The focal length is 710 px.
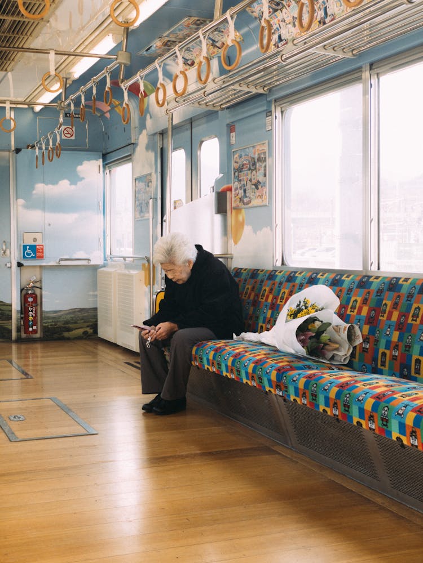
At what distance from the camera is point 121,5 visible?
4.59 metres

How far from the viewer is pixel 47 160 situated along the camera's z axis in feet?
29.3

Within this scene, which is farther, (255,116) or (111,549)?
(255,116)

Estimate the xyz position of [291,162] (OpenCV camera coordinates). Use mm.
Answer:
(593, -880, 5246)

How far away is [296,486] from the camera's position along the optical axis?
3.30 m

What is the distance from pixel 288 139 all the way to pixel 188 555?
3.46 meters

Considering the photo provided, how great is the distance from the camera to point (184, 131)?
22.7 feet

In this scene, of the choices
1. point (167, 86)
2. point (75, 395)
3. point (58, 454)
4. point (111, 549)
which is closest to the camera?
point (111, 549)

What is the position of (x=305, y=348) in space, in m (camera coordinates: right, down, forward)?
(0.49, 0.35, 3.69)

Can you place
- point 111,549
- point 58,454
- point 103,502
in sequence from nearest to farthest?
point 111,549, point 103,502, point 58,454

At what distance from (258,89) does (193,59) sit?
1322 mm

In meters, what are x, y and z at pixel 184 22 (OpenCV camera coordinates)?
(-0.22, -2.04, 5.60)

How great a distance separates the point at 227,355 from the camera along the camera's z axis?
4164 millimetres

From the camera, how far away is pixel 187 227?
240 inches

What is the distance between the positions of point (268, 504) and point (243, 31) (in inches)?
145

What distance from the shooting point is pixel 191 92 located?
547cm

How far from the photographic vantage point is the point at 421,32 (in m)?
3.75

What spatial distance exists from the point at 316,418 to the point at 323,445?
0.15 m

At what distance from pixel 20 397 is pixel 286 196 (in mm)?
2493

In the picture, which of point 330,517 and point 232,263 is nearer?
point 330,517

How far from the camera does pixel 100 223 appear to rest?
920 cm

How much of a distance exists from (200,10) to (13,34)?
4.57 ft

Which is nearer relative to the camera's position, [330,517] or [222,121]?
[330,517]
